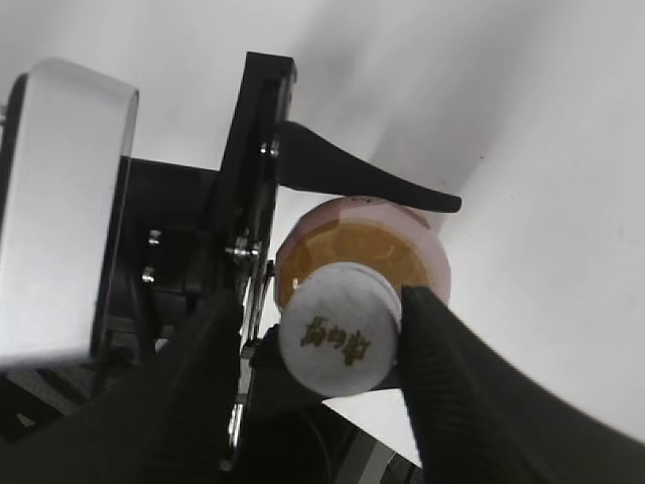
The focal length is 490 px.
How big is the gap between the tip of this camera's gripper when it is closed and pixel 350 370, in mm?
12

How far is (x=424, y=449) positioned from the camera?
101 mm

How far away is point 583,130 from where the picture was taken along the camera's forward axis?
0.983ft

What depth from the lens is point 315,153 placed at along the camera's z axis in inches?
6.89

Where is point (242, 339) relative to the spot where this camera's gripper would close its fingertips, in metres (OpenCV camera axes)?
(-0.031, 0.020, 0.072)

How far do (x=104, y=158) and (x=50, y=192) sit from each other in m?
0.01

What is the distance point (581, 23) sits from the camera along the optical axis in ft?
0.96

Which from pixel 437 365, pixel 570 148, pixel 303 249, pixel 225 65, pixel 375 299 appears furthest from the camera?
pixel 225 65

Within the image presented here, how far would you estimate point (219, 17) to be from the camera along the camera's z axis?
0.33m

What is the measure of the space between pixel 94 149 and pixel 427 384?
8.6 centimetres

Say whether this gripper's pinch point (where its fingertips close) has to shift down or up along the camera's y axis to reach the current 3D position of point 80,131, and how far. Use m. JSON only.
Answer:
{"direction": "up", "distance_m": 0.046}

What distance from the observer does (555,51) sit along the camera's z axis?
0.30m

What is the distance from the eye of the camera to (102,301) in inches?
4.51

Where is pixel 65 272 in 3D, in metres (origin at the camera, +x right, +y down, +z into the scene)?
(-0.057, 0.011, 0.109)

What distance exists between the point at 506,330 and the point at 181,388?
0.29 metres

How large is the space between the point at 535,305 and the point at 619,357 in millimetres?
59

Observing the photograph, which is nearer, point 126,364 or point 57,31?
point 126,364

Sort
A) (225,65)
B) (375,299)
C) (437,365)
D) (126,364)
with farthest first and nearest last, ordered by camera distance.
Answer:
1. (225,65)
2. (126,364)
3. (375,299)
4. (437,365)

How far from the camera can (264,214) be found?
190 mm

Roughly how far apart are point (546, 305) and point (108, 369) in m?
0.26

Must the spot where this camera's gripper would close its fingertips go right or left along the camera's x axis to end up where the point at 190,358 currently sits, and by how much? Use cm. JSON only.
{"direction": "left", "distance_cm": 2.2}

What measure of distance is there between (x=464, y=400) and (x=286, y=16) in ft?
0.99

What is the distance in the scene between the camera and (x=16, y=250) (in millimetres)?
105

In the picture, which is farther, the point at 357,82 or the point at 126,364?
the point at 357,82

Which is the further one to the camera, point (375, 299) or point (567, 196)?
point (567, 196)

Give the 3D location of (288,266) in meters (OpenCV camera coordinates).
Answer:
(-0.012, 0.014, 0.166)

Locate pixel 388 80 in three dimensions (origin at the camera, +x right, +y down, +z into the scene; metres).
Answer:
(0.041, -0.092, 0.318)
